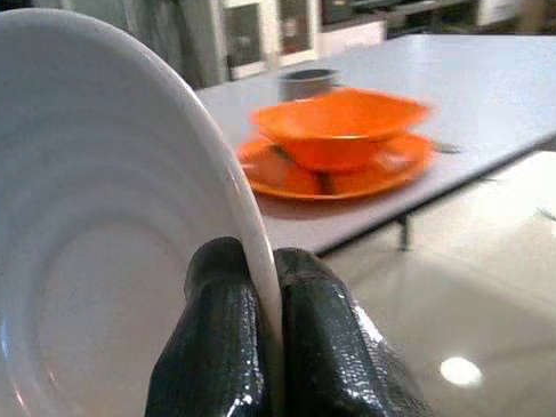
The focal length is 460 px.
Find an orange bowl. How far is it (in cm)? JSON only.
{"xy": [348, 117], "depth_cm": 56.0}
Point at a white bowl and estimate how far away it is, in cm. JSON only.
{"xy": [46, 176], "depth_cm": 13.9}
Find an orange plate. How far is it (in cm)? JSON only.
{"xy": [274, 174], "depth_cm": 49.5}
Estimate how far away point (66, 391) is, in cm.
14.3
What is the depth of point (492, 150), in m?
0.494
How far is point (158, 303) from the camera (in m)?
0.129
